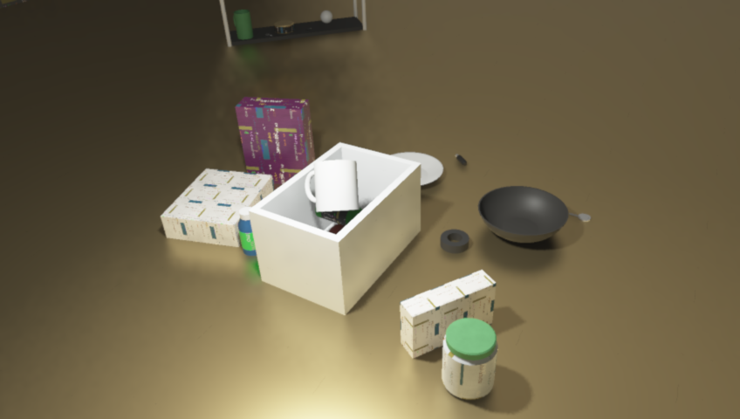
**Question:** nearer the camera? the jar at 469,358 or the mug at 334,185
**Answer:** jar

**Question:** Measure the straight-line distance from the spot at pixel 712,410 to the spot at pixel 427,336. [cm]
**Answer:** 43.9

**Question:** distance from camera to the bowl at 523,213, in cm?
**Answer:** 130.7

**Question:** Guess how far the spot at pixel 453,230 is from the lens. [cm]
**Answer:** 124.5

